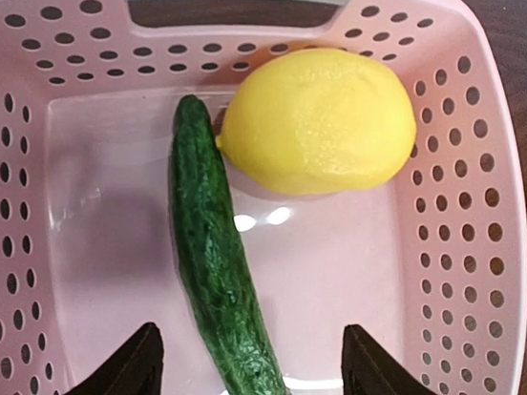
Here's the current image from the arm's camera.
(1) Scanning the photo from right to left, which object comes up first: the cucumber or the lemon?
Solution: The lemon.
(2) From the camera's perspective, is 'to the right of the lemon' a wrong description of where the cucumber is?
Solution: Yes.
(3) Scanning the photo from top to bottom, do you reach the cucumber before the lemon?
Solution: No.
